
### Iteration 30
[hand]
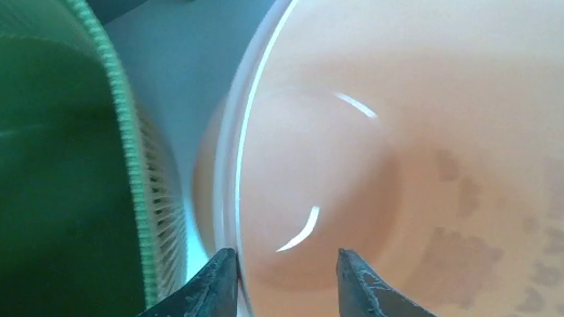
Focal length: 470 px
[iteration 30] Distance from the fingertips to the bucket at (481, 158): 17.3 centimeters.

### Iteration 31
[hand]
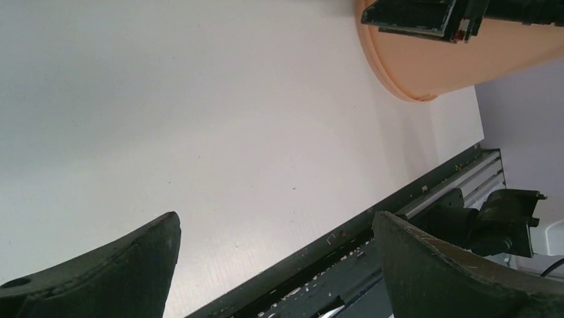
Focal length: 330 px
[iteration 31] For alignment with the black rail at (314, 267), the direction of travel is right.
